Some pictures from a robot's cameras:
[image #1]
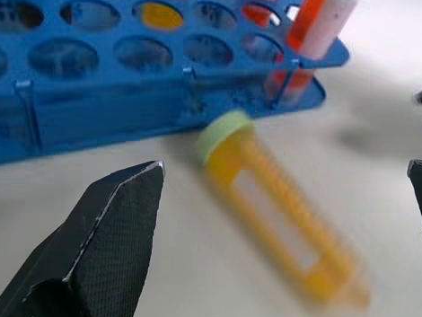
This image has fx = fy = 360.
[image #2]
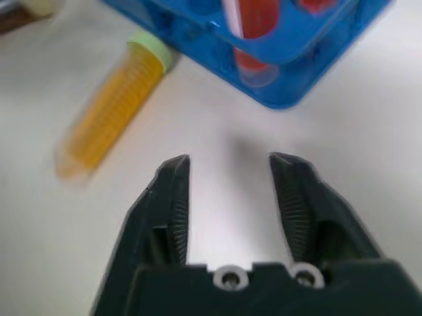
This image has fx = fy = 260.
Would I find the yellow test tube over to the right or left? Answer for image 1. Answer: right
